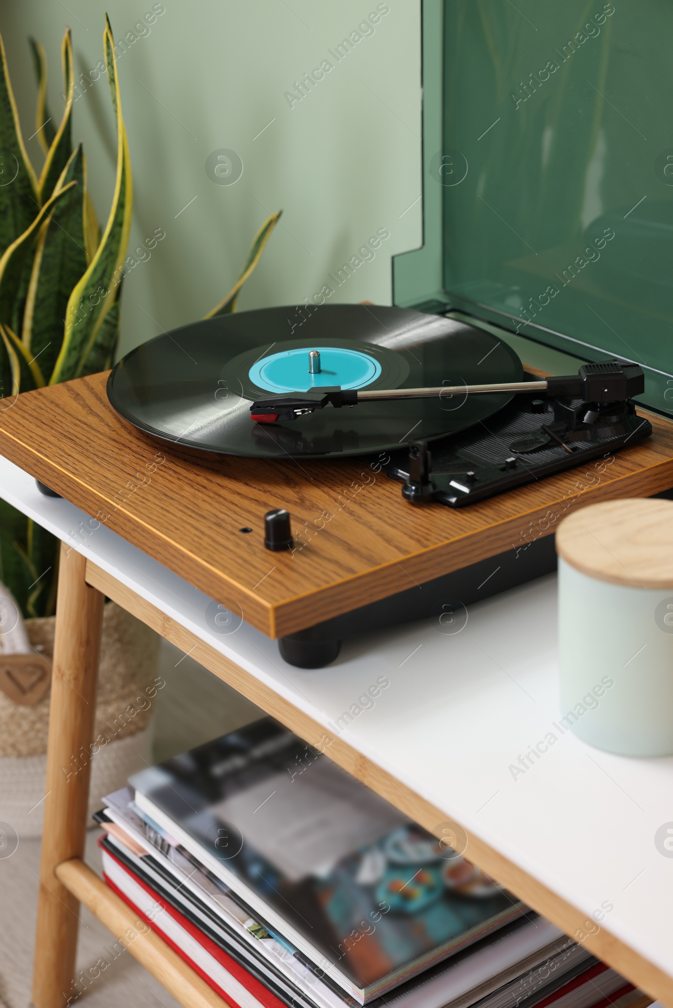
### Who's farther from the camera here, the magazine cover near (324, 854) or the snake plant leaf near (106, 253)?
Farther: the snake plant leaf

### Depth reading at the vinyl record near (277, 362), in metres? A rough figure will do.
About 1.10m from the camera.

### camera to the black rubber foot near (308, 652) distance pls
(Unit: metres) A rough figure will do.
That's 0.93m.

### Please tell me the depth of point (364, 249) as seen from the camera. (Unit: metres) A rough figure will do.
It's roughly 1.54m from the lens.

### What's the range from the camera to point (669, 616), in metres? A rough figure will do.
About 0.83m.

